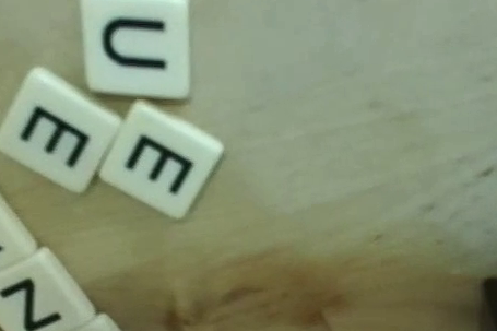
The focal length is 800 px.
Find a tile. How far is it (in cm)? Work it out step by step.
Location: (162, 158)
Endpoints: (116, 136), (204, 183)
Size in the image = √((204 - 116)² + (183 - 136)²) = 100 px
Physical size ≈ 1.9 cm
Depth = focal length × physical size / size in the image = 800 × 1.9 / 100 = 15.2 cm
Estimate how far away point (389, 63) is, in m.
0.151
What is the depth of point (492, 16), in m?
0.147
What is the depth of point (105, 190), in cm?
16.2
